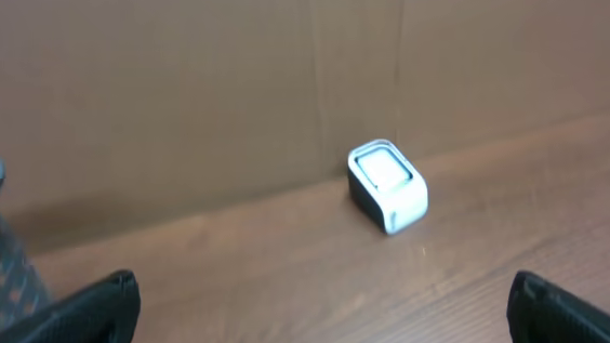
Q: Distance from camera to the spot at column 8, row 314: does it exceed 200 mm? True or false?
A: True
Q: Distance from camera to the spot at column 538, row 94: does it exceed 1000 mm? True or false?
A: False
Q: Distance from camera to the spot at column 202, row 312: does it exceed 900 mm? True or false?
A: False
